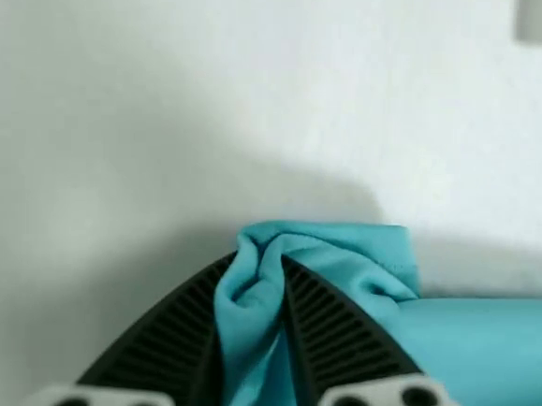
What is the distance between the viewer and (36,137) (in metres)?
0.159

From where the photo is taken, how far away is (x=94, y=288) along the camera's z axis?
0.167m

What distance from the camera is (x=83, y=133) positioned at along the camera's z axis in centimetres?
15.7

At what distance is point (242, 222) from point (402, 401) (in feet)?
0.313

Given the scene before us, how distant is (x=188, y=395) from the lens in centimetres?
8.1

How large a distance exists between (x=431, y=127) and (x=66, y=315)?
156 mm

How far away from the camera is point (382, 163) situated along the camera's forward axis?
154 mm

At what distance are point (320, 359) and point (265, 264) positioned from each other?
0.041 metres

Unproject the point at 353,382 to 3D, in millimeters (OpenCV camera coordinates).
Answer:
(16, 36, 84)

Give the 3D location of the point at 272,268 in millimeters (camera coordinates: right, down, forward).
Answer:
(1, 20, 125)

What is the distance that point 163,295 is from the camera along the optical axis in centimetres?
16.6

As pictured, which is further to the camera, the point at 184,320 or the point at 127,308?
the point at 127,308

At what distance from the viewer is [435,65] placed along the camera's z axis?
148 millimetres

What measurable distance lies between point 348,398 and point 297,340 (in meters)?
0.023

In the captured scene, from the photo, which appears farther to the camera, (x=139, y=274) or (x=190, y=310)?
(x=139, y=274)

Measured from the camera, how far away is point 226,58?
0.151m

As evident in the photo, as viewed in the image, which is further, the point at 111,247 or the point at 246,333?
the point at 111,247

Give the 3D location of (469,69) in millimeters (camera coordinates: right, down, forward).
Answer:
(70, -47, 147)

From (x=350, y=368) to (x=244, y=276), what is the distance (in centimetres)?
4.3

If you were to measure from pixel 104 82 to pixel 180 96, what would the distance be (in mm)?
28

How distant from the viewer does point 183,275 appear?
164 millimetres
